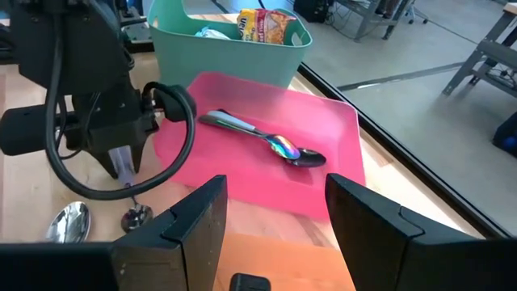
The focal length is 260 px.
For the fingers to line up with the spoon at pixel (300, 157), the hand should shift 0.051 m to the right.
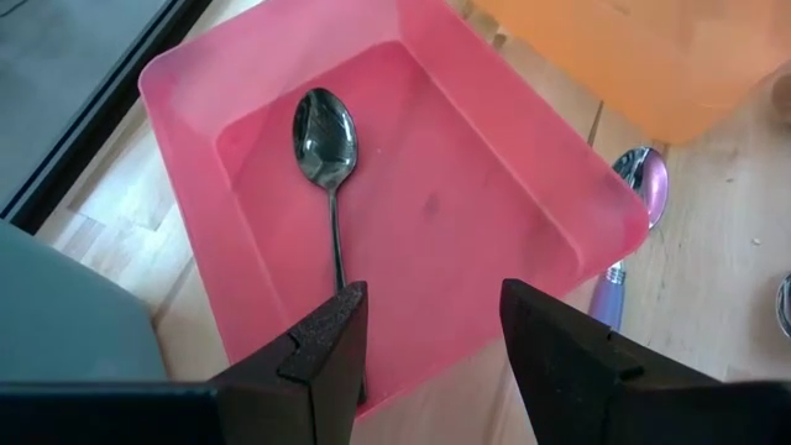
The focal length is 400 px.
For the fingers to line up with the pink tray at pixel (482, 197), the hand should shift 0.042 m to the right.
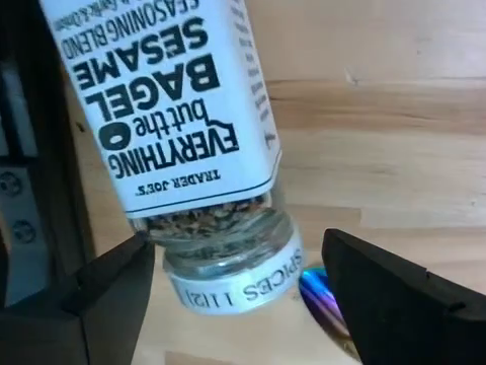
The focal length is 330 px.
For the fingers to line up with the spice jar at pixel (160, 56), the hand should shift 0.021 m to the left.
